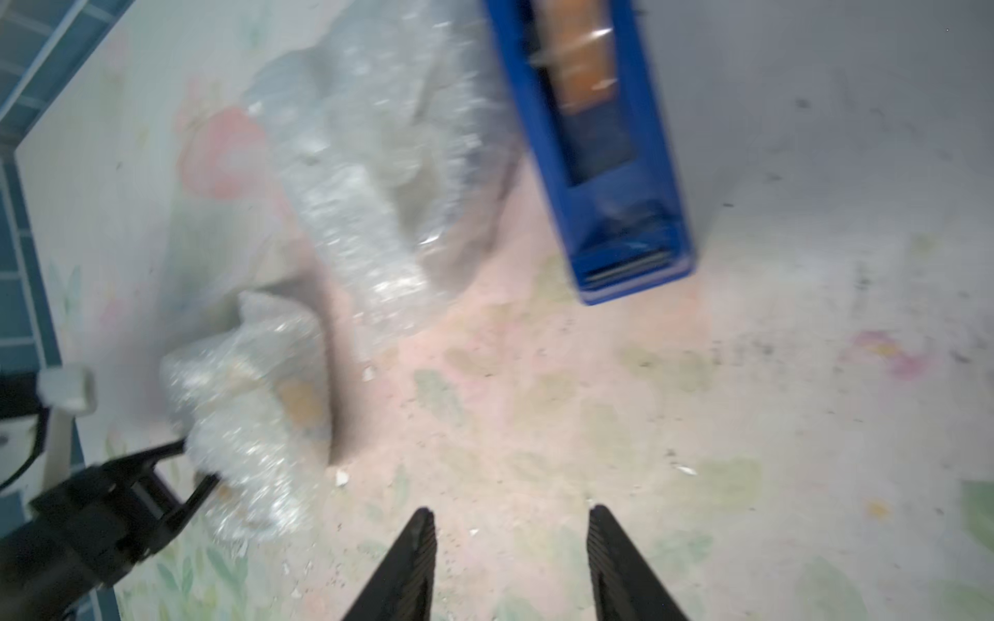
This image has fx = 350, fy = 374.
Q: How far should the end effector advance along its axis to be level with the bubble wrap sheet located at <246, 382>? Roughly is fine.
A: 5 in
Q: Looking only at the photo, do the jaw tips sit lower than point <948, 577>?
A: No
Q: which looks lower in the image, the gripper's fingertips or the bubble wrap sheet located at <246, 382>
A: The gripper's fingertips
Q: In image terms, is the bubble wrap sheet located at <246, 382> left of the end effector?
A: Yes
